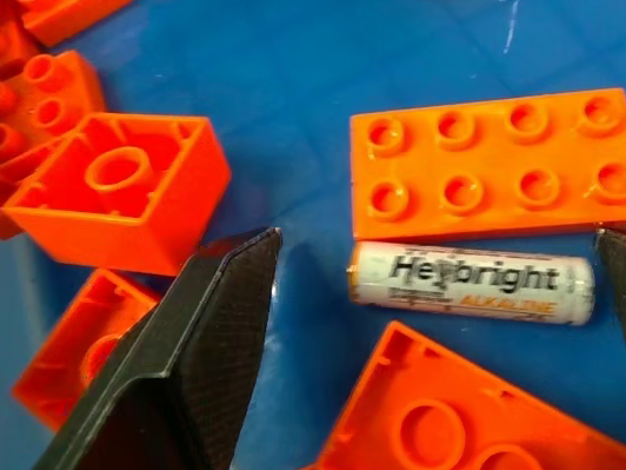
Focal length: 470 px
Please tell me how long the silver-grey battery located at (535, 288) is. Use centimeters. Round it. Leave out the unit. 5
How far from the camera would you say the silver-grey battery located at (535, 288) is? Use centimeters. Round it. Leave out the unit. 9
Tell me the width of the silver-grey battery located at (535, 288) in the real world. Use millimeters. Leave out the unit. 13
